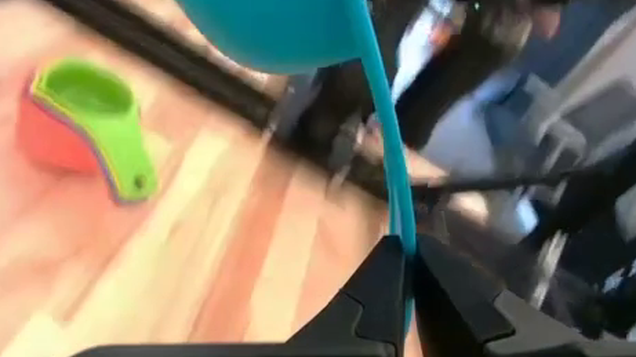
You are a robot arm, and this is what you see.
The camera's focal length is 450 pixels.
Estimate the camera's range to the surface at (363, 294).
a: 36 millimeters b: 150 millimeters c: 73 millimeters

c: 73 millimeters

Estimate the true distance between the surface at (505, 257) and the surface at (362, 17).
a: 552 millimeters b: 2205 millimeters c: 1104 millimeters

a: 552 millimeters

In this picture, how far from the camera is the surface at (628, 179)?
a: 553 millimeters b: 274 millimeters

a: 553 millimeters

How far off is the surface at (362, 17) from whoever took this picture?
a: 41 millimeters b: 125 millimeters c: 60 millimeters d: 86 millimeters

d: 86 millimeters

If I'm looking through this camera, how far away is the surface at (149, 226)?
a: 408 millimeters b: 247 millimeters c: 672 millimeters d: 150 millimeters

a: 408 millimeters

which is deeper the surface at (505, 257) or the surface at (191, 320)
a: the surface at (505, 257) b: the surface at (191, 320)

a: the surface at (505, 257)

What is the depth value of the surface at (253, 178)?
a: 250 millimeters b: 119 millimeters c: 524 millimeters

c: 524 millimeters

